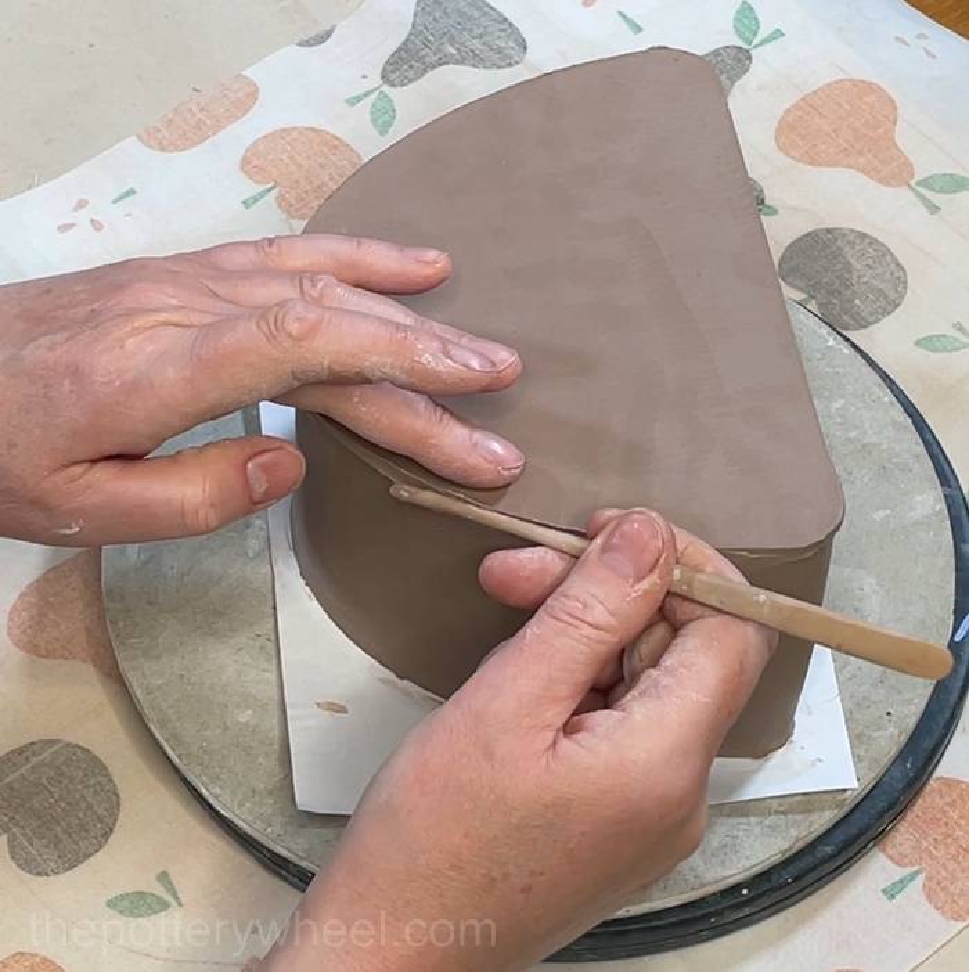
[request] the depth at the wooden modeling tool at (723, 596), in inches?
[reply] 22.7 in or so.
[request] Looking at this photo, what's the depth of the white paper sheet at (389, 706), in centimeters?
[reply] The depth is 68.0 cm.
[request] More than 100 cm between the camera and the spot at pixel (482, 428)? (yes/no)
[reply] No.
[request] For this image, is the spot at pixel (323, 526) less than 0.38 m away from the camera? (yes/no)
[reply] No.
